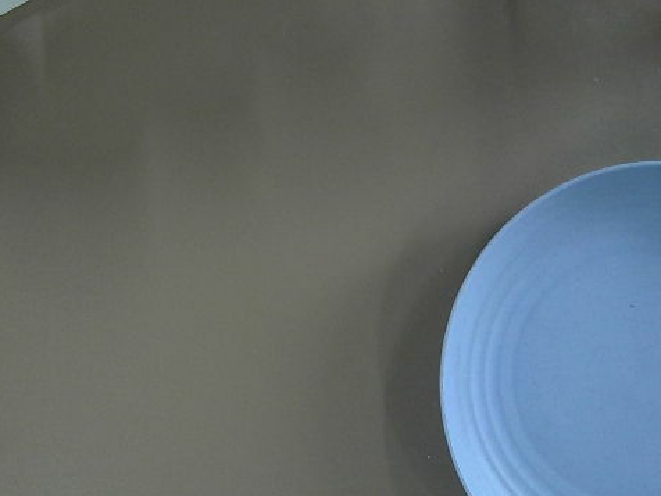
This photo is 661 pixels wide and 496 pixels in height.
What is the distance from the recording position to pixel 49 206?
1.126 feet

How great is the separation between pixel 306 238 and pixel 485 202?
100mm

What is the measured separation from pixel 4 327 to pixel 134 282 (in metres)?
0.073

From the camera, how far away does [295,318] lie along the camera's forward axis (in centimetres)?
34.9

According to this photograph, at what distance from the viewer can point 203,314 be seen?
0.346 m

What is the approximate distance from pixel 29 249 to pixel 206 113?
120 millimetres

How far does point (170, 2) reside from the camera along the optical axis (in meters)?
0.351

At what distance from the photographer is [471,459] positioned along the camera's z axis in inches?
13.37

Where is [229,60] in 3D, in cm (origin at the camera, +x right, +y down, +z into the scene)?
(-5.5, -10.3, 35.1)

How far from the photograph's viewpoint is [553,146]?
36.1cm

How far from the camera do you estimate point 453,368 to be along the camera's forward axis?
341 millimetres

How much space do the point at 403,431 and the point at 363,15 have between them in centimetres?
22.8

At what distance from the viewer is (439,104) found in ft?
1.171

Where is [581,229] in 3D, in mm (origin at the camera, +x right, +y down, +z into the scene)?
(134, -10, 352)

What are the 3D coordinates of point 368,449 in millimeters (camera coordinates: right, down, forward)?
(20, 108, 349)

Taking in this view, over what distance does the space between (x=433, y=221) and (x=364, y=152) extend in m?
0.054

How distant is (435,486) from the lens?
35.1cm

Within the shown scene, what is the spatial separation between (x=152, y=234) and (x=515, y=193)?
200 mm
